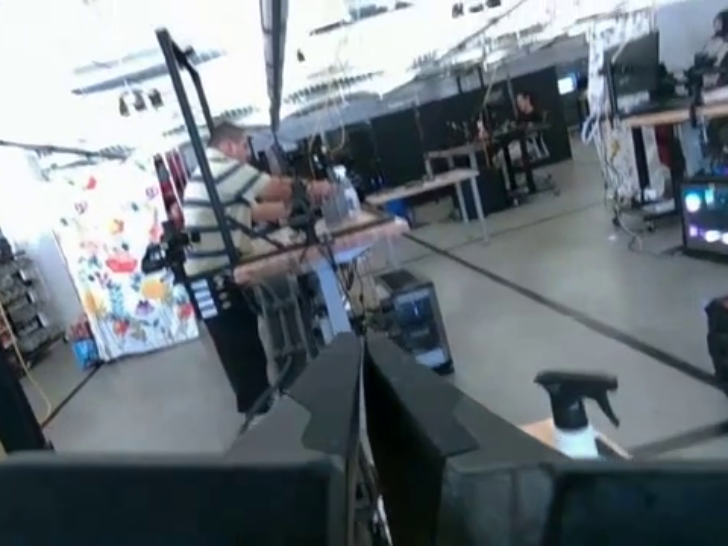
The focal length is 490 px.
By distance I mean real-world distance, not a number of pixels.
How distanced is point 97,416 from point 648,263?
3.866 m

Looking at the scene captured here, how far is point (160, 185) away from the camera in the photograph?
3865 mm

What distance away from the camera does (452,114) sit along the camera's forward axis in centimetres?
533.3

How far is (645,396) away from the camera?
6.821 feet

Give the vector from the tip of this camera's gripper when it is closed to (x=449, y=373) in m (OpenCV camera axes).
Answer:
(0.447, 0.518, 2.568)

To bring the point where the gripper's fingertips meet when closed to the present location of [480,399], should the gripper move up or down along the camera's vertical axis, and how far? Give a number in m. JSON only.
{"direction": "down", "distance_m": 0.571}

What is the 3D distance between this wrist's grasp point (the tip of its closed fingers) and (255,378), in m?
2.417

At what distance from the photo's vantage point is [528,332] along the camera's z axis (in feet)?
9.442

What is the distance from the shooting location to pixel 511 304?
10.881 ft

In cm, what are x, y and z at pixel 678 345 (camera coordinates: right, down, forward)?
(142.6, 32.9, 238.2)

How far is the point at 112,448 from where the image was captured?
280.6 centimetres

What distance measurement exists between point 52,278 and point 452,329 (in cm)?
359.8

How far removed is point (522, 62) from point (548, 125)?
2.315 feet

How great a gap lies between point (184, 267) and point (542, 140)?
454.2cm

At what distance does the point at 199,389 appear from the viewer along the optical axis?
3.342 m

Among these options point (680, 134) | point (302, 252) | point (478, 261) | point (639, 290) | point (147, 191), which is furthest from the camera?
point (478, 261)

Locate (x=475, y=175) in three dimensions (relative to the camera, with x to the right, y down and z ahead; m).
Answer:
(1.103, -0.985, 5.076)

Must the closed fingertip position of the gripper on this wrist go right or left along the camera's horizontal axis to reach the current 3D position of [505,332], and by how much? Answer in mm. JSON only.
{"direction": "right", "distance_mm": 812}

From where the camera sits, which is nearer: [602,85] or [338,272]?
[338,272]

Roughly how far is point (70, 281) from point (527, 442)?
4763 mm

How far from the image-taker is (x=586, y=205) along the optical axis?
5.137 m

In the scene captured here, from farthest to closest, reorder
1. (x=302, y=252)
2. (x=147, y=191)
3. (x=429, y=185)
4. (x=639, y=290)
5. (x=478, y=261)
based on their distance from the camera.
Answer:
(x=429, y=185), (x=478, y=261), (x=147, y=191), (x=639, y=290), (x=302, y=252)

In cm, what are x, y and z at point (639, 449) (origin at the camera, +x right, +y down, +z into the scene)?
(94.9, 61.4, 180.2)

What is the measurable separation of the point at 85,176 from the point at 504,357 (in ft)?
11.343

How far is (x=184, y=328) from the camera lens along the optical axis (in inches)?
166.83

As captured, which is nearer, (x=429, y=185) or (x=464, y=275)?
(x=464, y=275)
